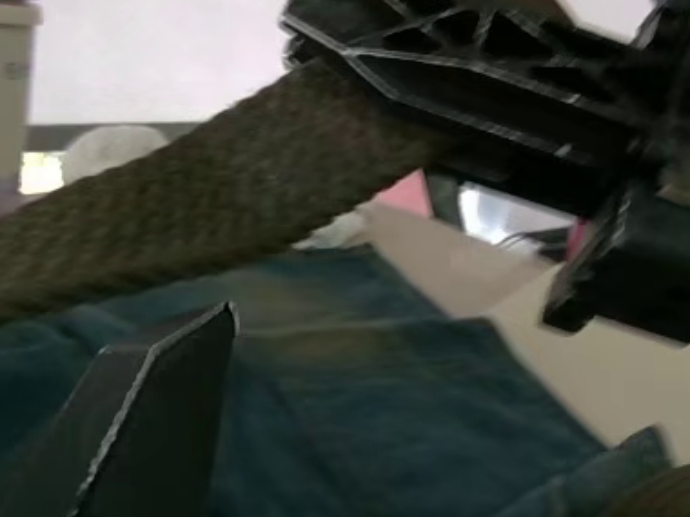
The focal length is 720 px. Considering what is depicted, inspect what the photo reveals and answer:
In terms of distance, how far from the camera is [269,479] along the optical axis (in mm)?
319

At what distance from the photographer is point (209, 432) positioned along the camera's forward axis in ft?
0.301

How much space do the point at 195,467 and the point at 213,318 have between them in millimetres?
20

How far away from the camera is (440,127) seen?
11.7 cm

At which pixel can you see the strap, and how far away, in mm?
(113, 222), 121 mm

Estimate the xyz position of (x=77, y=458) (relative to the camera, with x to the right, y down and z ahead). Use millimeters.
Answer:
(-24, 18, 66)

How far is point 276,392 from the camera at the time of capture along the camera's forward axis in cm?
38.8

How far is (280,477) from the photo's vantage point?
1.054 feet

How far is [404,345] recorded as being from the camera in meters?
0.465

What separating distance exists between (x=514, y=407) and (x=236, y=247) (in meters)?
0.333

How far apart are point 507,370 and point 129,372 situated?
15.91 inches

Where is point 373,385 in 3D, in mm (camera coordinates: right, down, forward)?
(17, 74, 415)

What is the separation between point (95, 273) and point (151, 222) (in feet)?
0.040

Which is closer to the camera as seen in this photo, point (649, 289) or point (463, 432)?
point (649, 289)

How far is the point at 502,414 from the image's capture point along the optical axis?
406 mm

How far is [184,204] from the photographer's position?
12.2 centimetres

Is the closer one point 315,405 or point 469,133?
point 469,133

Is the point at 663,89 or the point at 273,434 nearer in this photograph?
the point at 663,89
